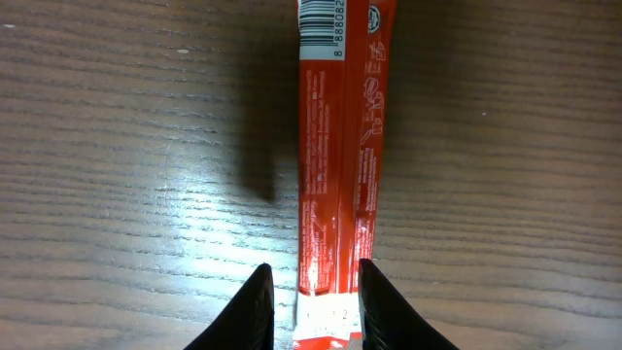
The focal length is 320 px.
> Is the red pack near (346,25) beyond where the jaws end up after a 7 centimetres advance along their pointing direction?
no
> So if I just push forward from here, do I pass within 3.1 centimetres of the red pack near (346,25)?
no
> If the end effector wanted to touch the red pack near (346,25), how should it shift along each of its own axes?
right 1.1 centimetres / up 7.2 centimetres / forward 3.0 centimetres
